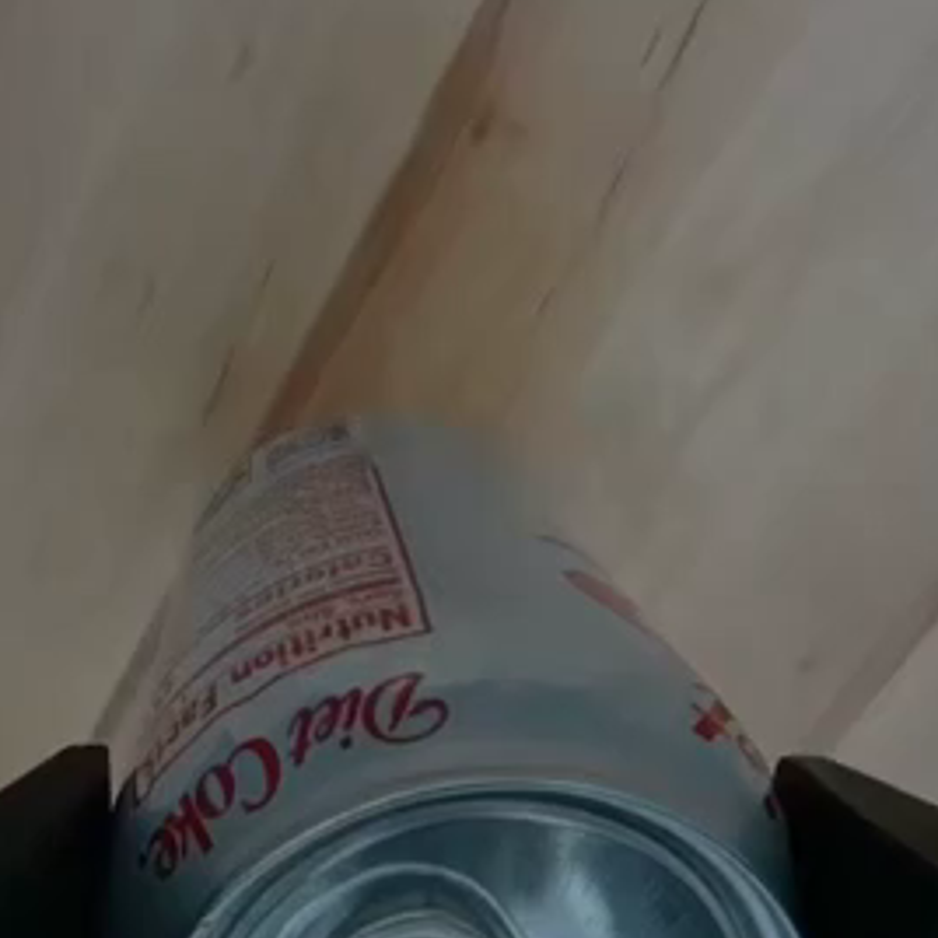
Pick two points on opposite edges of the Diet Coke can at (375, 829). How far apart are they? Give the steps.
Actual size ≈ 5.5 cm
Edge pixels: (117, 829), (782, 829)
Size in pixels = 782 − 117 = 665 px
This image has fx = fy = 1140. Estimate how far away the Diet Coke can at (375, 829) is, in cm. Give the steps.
Distance = focal length × actual size / size in pixels = 1140 × 5.5 / 665 = 9.4 cm
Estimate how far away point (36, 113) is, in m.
0.184
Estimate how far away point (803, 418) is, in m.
0.213
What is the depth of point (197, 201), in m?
0.191
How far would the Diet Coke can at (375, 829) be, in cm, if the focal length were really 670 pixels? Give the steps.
Distance = focal length × actual size / size in pixels = 670 × 5.5 / 665 = 5.5 cm
